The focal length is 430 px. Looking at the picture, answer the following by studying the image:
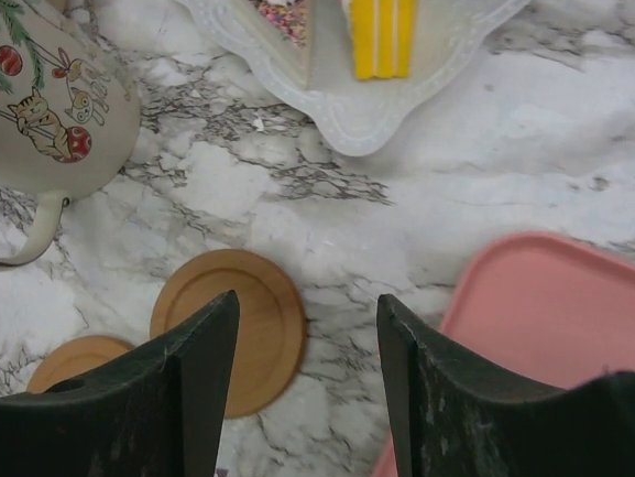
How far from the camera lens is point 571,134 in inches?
8.60

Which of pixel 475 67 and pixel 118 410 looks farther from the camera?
pixel 475 67

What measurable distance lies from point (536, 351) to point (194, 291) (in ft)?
0.587

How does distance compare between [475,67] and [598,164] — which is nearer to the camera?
[598,164]

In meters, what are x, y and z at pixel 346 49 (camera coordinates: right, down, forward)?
(0.016, -0.108, 0.248)

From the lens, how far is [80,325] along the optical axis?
260 mm

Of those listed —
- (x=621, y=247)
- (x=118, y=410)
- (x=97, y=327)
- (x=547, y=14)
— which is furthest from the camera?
(x=97, y=327)

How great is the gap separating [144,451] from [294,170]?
0.187 metres

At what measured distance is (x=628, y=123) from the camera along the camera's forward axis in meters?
0.213

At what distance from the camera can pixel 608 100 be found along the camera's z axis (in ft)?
0.713

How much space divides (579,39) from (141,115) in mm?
258

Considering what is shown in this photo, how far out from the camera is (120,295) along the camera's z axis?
0.258 m

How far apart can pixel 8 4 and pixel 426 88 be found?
192 millimetres

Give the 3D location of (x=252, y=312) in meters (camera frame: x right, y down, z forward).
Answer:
(-0.035, 0.040, 0.232)

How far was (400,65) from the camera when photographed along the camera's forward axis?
9.10 inches

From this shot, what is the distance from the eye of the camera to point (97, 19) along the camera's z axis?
30.0cm

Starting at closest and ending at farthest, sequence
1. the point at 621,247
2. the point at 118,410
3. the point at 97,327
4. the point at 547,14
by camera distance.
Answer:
1. the point at 118,410
2. the point at 621,247
3. the point at 547,14
4. the point at 97,327

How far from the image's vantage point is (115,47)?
292 millimetres

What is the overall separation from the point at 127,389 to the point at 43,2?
225 millimetres

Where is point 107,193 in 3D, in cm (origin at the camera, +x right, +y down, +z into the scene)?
(-13.3, -2.8, 27.3)

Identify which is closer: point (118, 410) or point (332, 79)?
point (118, 410)

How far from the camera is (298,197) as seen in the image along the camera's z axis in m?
0.244

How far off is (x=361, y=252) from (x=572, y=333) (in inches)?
4.27
